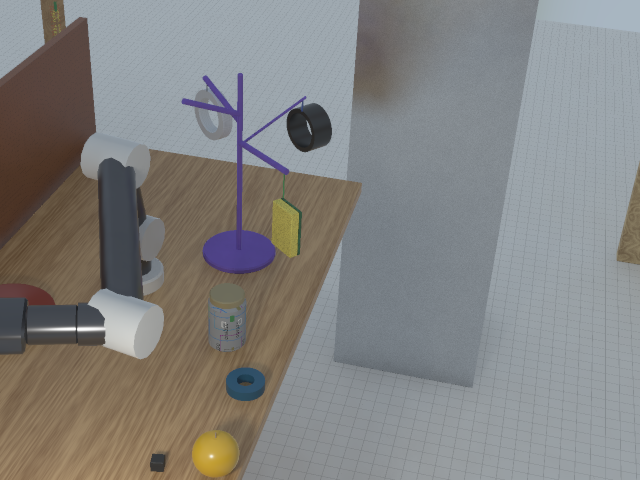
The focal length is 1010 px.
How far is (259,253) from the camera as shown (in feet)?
7.160

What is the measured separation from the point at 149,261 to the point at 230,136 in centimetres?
238.6

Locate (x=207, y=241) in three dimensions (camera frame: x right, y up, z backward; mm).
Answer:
(-246, -3, -2212)

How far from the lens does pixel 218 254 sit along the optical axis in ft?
7.124

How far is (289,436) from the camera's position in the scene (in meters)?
2.858

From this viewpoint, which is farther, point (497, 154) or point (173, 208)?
point (497, 154)

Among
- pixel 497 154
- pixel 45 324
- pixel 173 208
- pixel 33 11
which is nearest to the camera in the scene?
pixel 45 324

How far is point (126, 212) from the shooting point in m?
1.755

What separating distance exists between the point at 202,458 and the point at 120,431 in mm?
193

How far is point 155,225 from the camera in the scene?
2010 mm

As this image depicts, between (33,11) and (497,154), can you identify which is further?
(33,11)

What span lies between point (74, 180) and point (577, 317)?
1796 millimetres

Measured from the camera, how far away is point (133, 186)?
1.827 m

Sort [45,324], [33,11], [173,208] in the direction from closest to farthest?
1. [45,324]
2. [173,208]
3. [33,11]

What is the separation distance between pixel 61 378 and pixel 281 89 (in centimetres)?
316.1

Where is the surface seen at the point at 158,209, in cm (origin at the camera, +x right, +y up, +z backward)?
(-37.4, 7.1, -234.1)

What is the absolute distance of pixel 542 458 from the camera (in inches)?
111.55

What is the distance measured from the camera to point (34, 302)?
200.4cm

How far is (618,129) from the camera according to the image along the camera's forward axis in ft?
15.221

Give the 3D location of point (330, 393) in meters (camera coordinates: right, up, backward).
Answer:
(0.031, -0.459, -3.019)

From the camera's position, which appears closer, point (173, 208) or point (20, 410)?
point (20, 410)

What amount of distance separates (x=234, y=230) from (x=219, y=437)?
2.345 ft

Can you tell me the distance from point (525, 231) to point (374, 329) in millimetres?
1064
